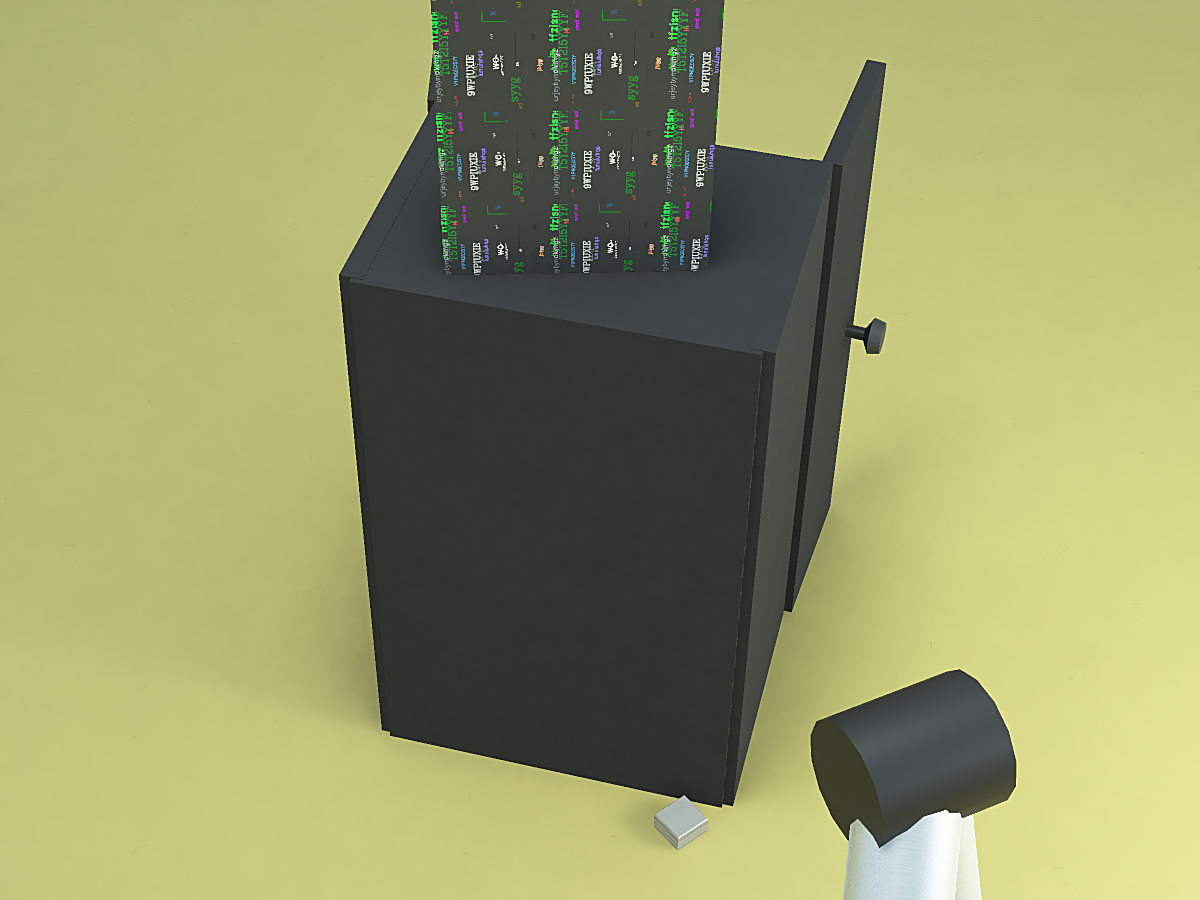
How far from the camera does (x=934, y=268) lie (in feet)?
6.528

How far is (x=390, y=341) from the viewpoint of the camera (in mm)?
1298

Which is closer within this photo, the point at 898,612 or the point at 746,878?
the point at 746,878

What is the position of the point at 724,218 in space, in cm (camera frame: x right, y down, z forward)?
(7.9, -14.6, 132.2)

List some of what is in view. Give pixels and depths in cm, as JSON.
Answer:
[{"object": "block", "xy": [680, 822], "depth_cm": 150.6}]

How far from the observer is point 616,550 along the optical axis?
1375mm

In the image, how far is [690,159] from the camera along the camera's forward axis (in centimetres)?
122.5

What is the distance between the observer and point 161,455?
70.60 inches

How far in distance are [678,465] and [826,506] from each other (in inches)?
17.56

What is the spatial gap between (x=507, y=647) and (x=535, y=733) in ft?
0.302

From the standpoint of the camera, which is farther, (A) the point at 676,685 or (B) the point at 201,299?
(B) the point at 201,299

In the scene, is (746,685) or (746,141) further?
(746,141)

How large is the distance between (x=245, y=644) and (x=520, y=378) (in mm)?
463

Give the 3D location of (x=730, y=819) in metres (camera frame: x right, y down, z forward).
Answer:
(0.095, 0.269, 1.527)

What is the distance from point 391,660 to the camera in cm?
151.6

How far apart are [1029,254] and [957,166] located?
0.491 ft

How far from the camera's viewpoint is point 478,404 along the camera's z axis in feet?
4.317

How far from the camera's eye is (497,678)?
1498 millimetres
